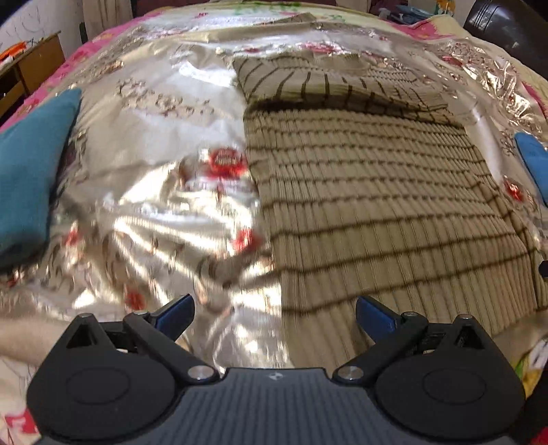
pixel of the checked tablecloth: no checked tablecloth visible
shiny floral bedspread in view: yes
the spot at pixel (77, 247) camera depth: 188 millimeters
